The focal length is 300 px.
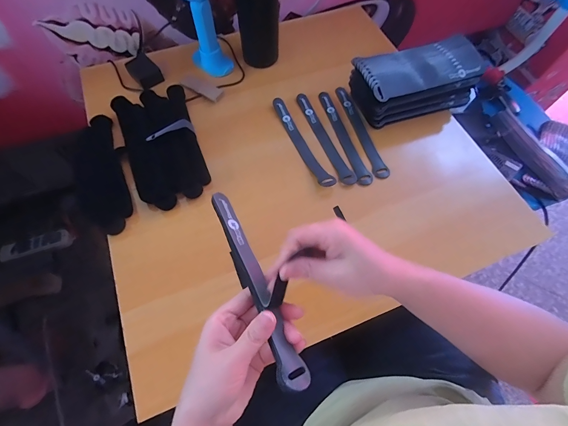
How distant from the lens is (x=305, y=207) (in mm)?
456

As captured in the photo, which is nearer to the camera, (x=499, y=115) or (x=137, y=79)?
(x=137, y=79)

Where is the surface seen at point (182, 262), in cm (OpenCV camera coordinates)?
(-14.5, 7.0, 42.3)

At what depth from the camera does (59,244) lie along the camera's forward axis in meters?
0.924

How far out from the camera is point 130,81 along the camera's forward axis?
581 millimetres

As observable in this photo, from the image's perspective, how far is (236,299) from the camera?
27.8cm

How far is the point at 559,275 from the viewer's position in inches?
40.62

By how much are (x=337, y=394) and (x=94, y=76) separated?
0.697 m

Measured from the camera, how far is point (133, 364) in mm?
352

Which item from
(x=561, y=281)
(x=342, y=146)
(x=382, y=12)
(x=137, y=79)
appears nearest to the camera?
(x=342, y=146)

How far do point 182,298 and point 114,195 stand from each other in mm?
187

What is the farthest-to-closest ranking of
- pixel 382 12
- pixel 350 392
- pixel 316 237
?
pixel 382 12, pixel 350 392, pixel 316 237

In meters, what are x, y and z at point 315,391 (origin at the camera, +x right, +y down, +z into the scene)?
(0.045, 0.257, 0.430)

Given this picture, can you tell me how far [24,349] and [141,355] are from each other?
0.551 m

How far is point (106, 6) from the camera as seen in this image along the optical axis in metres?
0.560

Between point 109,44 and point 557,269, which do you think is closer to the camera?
point 109,44

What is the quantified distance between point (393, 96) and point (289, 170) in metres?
0.193

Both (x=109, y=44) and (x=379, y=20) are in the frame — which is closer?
(x=109, y=44)

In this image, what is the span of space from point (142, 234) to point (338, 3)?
724 mm

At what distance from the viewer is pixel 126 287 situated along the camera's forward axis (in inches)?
15.47

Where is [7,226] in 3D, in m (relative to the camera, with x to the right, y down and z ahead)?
(-0.895, 0.043, 0.966)

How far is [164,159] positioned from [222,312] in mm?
287

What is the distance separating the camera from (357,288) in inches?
10.13
